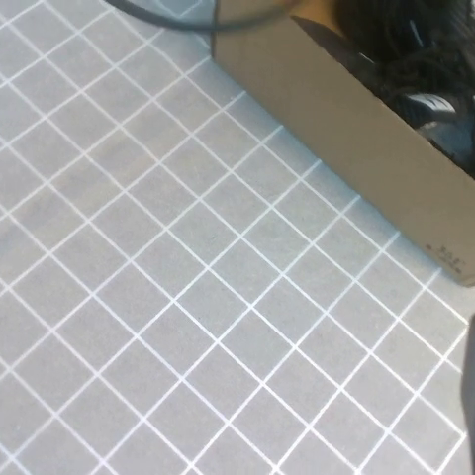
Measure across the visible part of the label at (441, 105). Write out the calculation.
Physical size ≈ 3.5 cm
Edges: (418, 94), (454, 112)
Size in pixels = √((454 − 418)² + (112 − 94)²) = 40 px
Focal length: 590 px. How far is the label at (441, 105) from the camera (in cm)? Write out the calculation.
Distance from the camera = focal length × physical size / size in pixels = 590 × 3.5 / 40 = 51.6 cm
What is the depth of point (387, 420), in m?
0.466
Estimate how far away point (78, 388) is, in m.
0.440
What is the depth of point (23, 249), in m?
0.469
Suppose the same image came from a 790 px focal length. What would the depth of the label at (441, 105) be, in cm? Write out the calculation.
Distance from the camera = focal length × physical size / size in pixels = 790 × 3.5 / 40 = 69.1 cm
